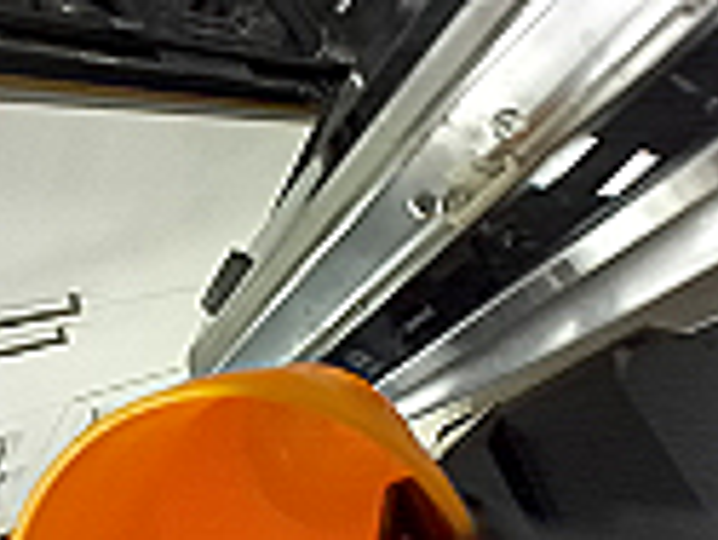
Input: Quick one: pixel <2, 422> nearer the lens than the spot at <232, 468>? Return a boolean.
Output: false
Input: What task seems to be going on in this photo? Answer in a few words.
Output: Possibly working on a vehicle's door frame
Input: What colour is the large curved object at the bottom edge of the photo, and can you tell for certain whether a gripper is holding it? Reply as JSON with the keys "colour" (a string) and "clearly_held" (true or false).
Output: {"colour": "orange", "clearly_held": false}
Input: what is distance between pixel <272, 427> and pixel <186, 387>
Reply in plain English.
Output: The Euclidean distance from pixel <272, 427> to pixel <186, 387> measures 4.5 cm.
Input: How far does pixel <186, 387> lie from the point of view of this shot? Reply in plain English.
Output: In this image, the depth of pixel <186, 387> is roughly 10.6 cm.
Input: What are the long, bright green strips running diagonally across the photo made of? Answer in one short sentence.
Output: The long diagonal strips are silvery rather than green, and they look like metal.
